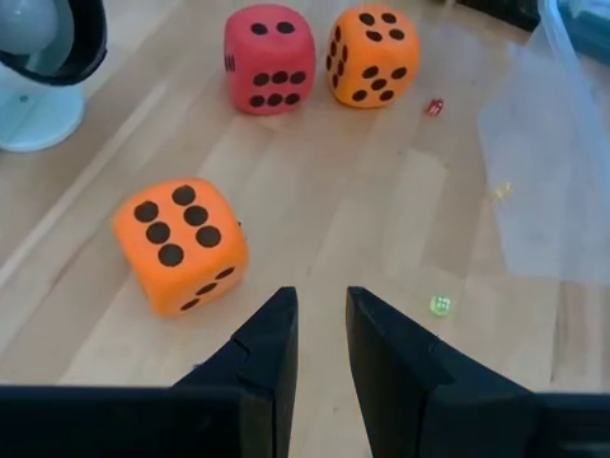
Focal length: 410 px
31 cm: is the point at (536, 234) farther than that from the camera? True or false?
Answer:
True
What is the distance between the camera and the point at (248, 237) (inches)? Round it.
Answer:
15 in
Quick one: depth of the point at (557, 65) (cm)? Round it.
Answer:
40 cm
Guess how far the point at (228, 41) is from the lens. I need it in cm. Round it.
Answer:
43 cm
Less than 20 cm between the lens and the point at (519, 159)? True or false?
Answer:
False
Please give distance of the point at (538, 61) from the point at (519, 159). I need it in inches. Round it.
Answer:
4 in
